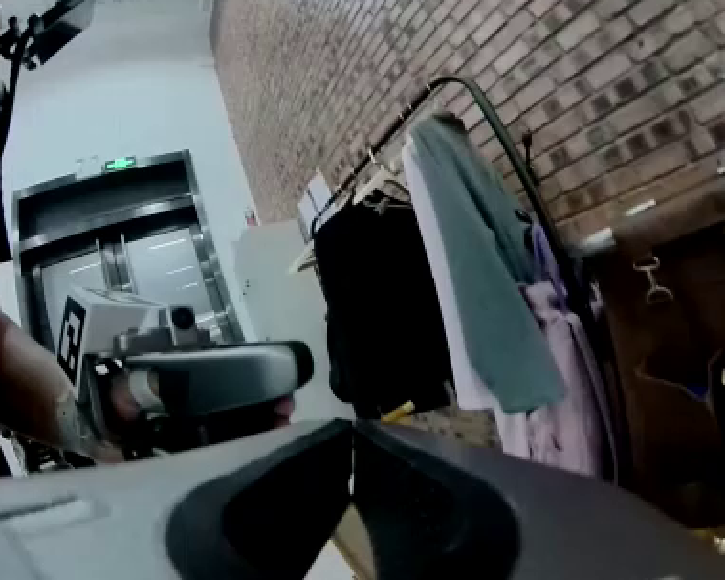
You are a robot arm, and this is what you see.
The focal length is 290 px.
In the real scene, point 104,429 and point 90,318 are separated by 7 cm, point to point.
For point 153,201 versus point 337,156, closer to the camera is point 337,156.
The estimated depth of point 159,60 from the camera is 253 cm.
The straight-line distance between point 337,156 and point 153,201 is 223 cm.
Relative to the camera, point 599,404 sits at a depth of 43 cm.
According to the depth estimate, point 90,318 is 13 cm from the camera.
